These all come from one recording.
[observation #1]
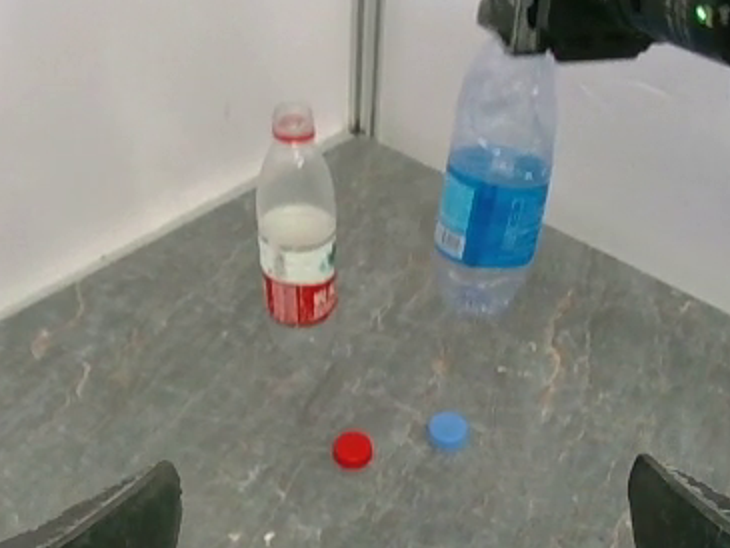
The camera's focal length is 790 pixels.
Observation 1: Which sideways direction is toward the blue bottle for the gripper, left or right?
right

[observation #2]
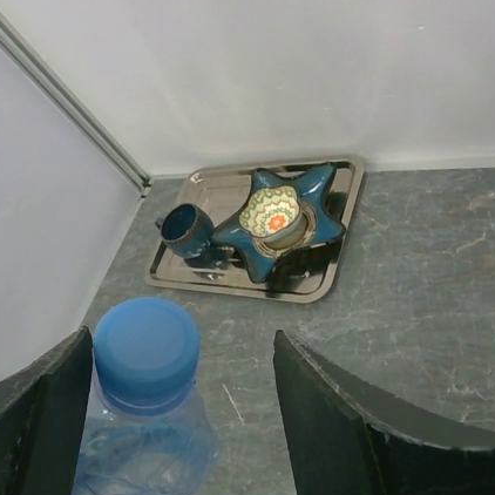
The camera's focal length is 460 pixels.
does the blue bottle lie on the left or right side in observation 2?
left

